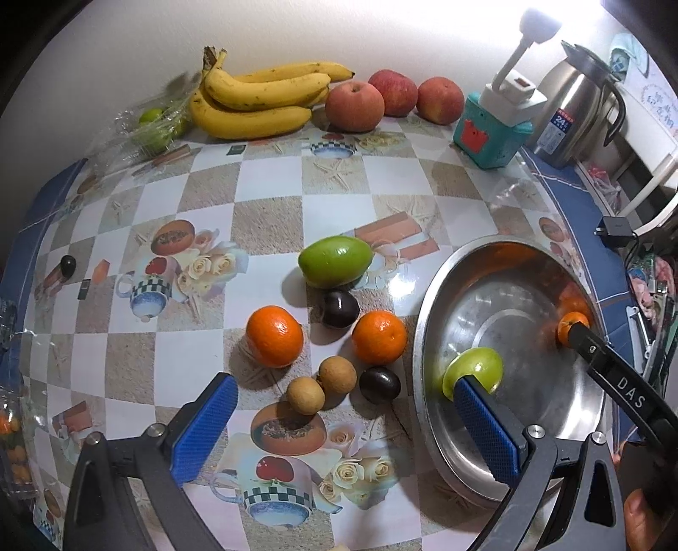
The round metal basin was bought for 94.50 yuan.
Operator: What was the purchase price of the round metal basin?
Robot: 94.50 yuan
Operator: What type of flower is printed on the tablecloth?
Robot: Roses
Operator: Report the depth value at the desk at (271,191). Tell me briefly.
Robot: Relative to the camera, the desk at (271,191) sits at a depth of 9.1 in.
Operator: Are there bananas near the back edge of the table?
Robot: Yes, there are bananas near the back edge.
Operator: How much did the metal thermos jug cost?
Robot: The photo can't tell.
